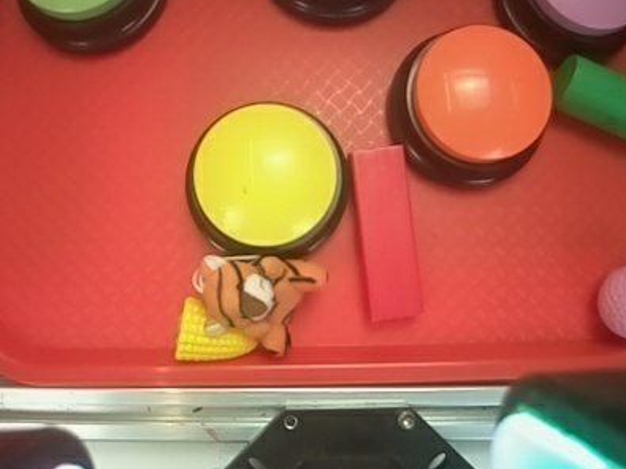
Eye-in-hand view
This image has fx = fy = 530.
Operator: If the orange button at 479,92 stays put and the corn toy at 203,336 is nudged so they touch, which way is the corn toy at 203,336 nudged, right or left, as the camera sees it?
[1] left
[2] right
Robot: 2
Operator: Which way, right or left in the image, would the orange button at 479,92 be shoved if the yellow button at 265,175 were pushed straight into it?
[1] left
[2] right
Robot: 2
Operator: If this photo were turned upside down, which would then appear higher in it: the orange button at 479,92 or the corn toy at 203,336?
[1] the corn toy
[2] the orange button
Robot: 1
